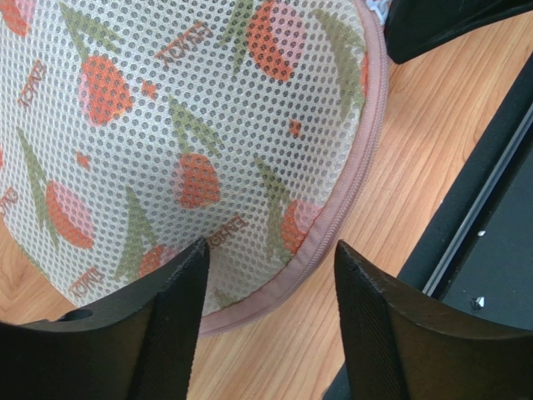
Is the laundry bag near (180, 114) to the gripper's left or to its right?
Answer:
Hmm, left.
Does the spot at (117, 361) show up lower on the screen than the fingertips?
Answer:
Yes.
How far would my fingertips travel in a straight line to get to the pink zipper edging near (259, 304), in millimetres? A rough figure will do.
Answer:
My estimate: 22mm.
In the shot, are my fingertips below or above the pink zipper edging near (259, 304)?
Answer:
The fingertips appear above the pink zipper edging near (259, 304) in the shot.
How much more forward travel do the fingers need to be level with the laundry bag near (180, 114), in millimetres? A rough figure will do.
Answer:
Still 28mm.
